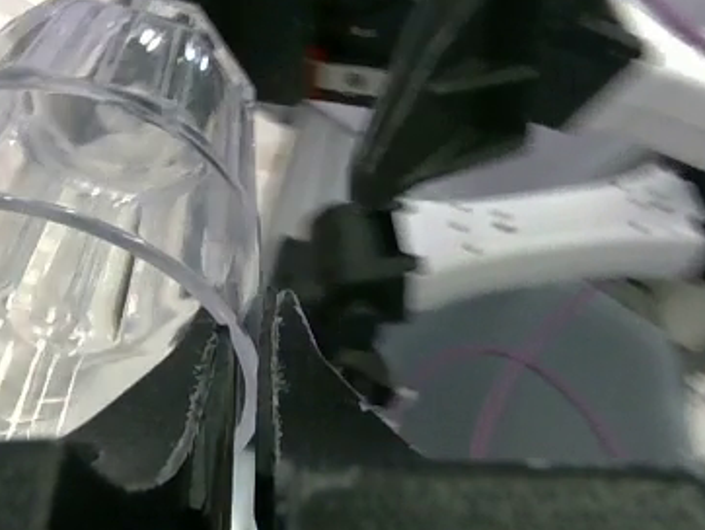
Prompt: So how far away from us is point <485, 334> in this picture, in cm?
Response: Depth: 76.3 centimetres.

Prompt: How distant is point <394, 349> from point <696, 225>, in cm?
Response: 27.2 centimetres

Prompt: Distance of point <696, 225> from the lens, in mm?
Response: I'd say 500 millimetres.

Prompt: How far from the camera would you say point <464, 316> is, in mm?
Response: About 757 millimetres from the camera.

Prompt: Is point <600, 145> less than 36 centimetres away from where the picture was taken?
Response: Nope

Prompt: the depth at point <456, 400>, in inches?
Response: Estimated at 27.2 inches.

